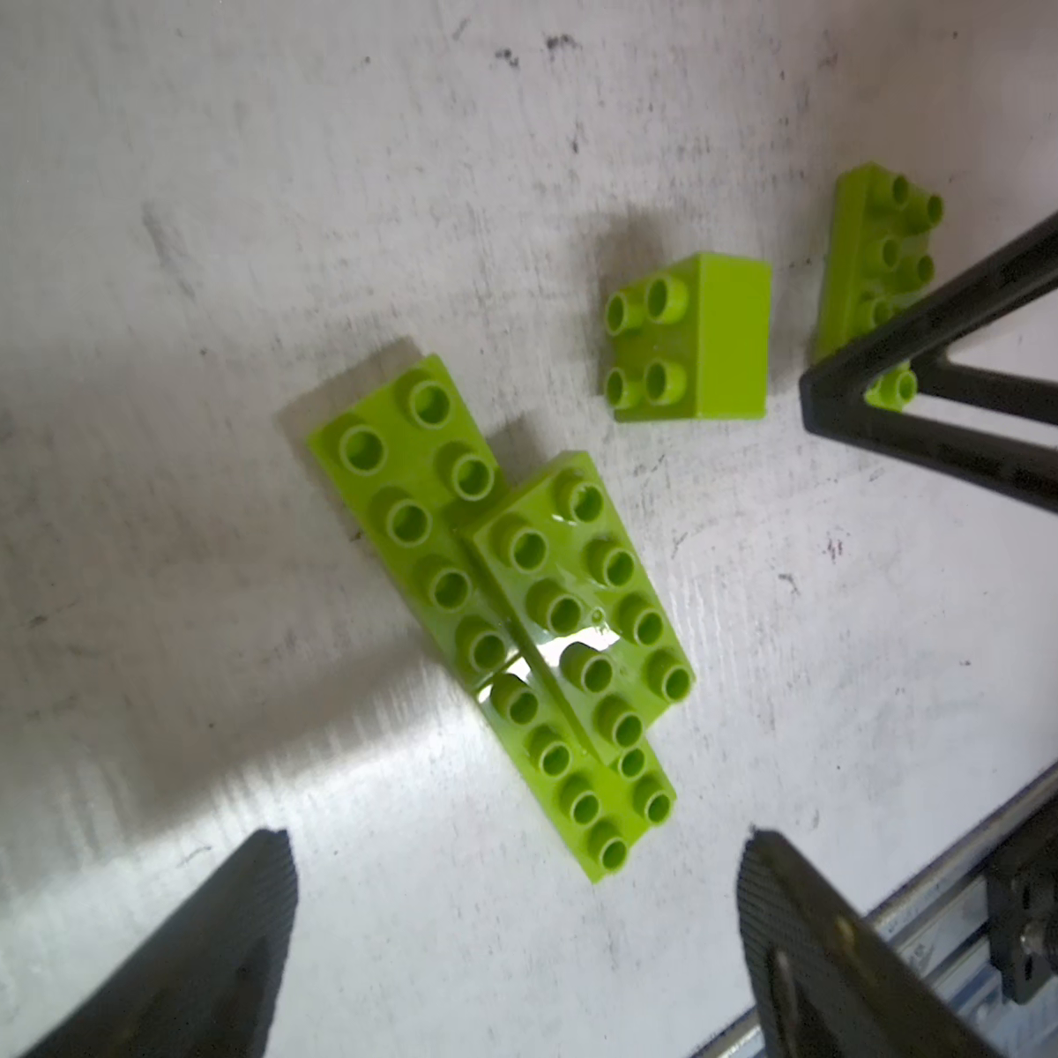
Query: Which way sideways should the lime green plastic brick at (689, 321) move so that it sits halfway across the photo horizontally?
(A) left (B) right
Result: (A)
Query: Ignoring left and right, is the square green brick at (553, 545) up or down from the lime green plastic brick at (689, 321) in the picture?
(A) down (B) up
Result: (A)
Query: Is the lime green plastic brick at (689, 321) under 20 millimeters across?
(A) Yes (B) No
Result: (B)
